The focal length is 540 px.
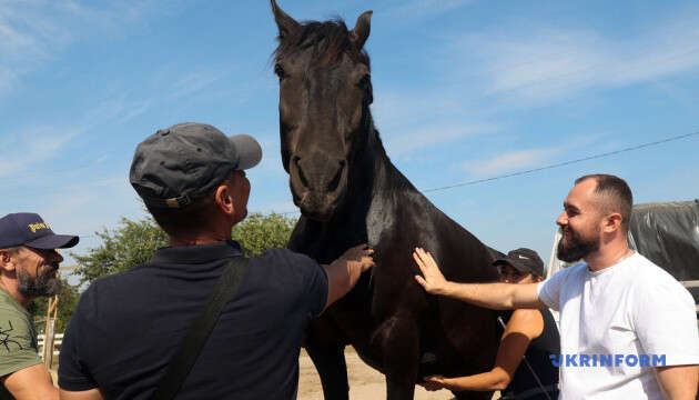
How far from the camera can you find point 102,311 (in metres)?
1.56

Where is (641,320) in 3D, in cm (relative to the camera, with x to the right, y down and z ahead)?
(120, 50, 223)

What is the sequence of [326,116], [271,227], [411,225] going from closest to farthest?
1. [326,116]
2. [411,225]
3. [271,227]

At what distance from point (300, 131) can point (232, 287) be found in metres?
1.29

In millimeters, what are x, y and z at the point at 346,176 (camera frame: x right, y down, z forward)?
(-14, -117, 2648)

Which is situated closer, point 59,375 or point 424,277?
point 59,375

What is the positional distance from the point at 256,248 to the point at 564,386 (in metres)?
22.6

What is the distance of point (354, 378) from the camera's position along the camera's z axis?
11.5m

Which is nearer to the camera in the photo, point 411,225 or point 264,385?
point 264,385

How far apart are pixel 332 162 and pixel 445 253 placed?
3.97ft

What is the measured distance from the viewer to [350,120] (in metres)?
2.88

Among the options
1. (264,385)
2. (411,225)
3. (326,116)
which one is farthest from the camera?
(411,225)

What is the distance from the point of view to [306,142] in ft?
8.79

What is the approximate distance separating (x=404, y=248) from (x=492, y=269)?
3.80ft

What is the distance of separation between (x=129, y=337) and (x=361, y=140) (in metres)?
1.87

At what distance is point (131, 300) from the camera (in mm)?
1571

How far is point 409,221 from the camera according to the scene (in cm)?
334

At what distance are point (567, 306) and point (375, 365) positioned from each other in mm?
1236

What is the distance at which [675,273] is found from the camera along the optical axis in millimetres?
10781

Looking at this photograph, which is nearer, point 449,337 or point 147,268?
point 147,268

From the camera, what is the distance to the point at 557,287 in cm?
293

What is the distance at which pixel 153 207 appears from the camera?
169 cm

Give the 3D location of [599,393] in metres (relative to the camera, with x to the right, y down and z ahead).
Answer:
(1.08, 0.84, 2.35)
